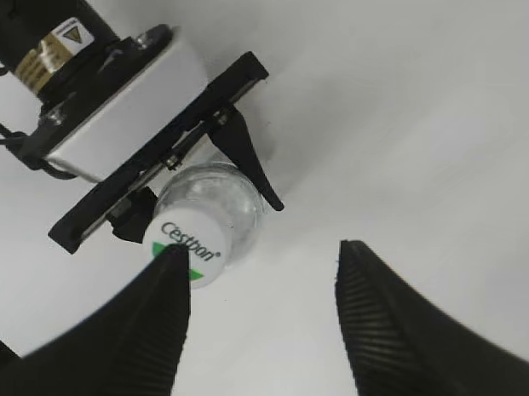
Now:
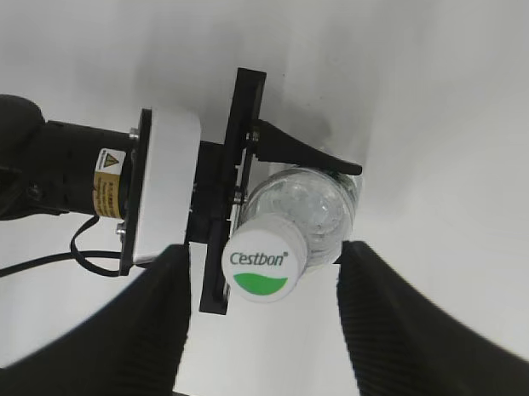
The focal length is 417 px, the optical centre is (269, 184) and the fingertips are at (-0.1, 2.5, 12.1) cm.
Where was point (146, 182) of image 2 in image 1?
[120, 95]
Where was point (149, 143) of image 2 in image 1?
[152, 62]
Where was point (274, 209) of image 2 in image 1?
[214, 200]
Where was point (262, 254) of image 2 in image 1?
[196, 241]
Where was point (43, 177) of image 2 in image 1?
out of view
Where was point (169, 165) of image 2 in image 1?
[154, 96]
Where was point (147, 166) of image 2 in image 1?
[134, 82]
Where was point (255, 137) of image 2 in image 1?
[223, 120]
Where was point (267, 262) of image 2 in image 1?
[195, 250]
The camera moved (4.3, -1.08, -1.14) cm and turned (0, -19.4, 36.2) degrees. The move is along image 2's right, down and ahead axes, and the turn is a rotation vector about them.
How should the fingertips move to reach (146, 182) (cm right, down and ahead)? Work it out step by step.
Match in image 1: (120, 95)
Lens distortion: small
Corrected for the turn = (120, 95) rotated by (0, 19.4, -36.2) degrees = (237, 158)
Shift in x = 237 - 146 = 91 px
Pixels from centre = 237 - 269 = -32 px
Depth = (focal length · move right - pixels from centre · move ahead) / shift = (417 · 4.3 - (-32) · (-1.14)) / 91 = (1793.1 - 36.48) / 91 = 1756.62 / 91 = 19.3 cm
Right of the camera = (x - centre x) · depth / focal length = (146 - 269) · 19.3 / 417 = -5.7 cm
Down from the camera = (y - centre y) · depth / focal length = (182 - 184) · 19.3 / 417 = -0.1 cm
From the fingertips = (right, down, depth) - fingertips = (-5.7, -0.1, 19.3) - (-0.1, 2.5, 12.1) = (-5.6, -2.6, 7.2) cm
Is that point where the fingertips would close? no
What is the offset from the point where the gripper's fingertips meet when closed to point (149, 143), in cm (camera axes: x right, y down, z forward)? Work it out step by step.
Match in image 1: (152, 62)
Lens distortion: small
Corrected for the turn = (152, 62) rotated by (0, 19.4, -36.2) degrees = (241, 115)
Shift in x = 241 - 149 = 92 px
Pixels from centre = 241 - 269 = -28 px
Depth = (focal length · move right - pixels from centre · move ahead) / shift = (417 · 4.3 - (-28) · (-1.14)) / 92 = (1793.1 - 31.92) / 92 = 1761.18 / 92 = 19.1 cm
Right of the camera = (x - centre x) · depth / focal length = (149 - 269) · 19.1 / 417 = -5.5 cm
Down from the camera = (y - centre y) · depth / focal length = (143 - 184) · 19.1 / 417 = -1.9 cm
From the fingertips = (right, down, depth) - fingertips = (-5.5, -1.9, 19.1) - (-0.1, 2.5, 12.1) = (-5.4, -4.4, 7.0) cm
Is that point where the fingertips would close? no
